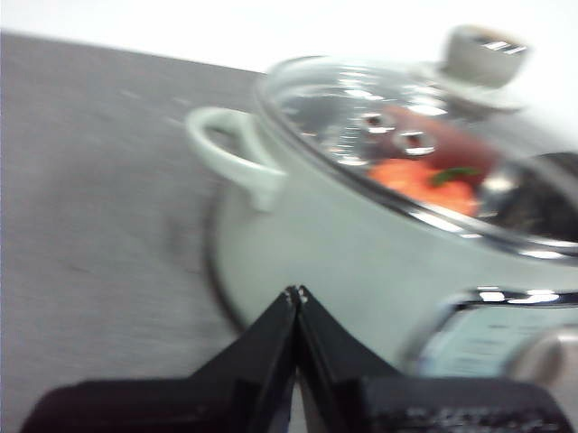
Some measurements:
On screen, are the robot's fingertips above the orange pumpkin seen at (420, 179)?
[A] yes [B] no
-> [B] no
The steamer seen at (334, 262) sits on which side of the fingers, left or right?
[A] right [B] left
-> [A] right
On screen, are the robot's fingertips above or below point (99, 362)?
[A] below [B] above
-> [B] above
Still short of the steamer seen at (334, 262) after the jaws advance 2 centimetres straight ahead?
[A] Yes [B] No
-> [A] Yes
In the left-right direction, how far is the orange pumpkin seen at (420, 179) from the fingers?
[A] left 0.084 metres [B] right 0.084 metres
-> [B] right 0.084 metres
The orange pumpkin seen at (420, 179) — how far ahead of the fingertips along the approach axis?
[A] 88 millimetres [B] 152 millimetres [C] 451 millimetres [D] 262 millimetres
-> [B] 152 millimetres
